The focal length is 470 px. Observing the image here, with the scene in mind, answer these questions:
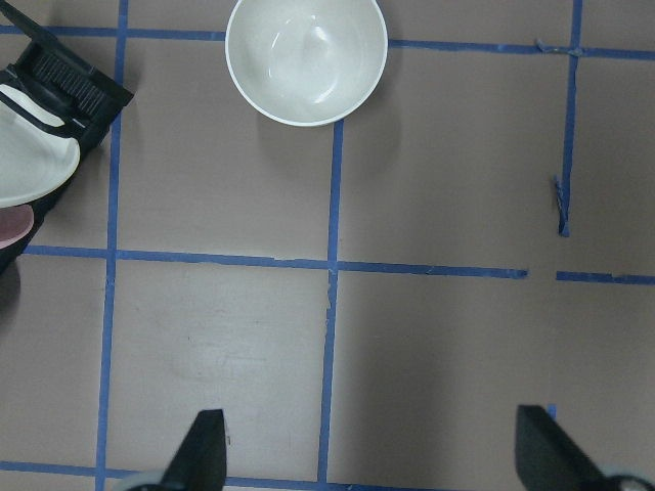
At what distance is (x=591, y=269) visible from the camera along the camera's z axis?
1.644ft

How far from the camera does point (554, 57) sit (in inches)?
19.71

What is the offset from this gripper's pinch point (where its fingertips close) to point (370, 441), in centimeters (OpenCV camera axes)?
(3.1, 15.1, 35.0)

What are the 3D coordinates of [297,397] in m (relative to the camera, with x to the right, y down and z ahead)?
(-0.035, 0.161, 0.511)

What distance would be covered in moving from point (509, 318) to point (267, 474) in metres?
0.31

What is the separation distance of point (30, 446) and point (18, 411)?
0.131ft

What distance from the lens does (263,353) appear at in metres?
0.51

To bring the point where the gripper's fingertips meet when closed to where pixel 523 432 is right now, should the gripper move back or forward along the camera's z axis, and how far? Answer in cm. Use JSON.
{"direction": "back", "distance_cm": 2.1}

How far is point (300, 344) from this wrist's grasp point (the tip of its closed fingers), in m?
0.36

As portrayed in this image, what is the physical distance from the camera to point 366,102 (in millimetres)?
506

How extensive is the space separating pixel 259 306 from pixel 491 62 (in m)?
0.36

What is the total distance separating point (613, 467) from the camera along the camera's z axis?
0.50 meters

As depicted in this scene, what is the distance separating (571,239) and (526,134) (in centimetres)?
12.1

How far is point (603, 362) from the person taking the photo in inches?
19.79

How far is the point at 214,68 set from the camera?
50.7 centimetres

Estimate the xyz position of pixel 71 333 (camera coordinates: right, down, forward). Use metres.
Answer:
(-0.281, 0.094, 0.513)

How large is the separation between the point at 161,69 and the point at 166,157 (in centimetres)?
9.4

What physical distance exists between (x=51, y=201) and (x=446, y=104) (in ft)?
1.42

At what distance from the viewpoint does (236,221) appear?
1.672ft

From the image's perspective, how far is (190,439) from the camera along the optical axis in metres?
0.13

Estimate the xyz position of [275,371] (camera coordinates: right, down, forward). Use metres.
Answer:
(-0.059, 0.134, 0.511)

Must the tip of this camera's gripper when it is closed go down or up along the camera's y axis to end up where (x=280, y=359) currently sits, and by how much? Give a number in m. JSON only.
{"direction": "down", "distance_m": 0.063}
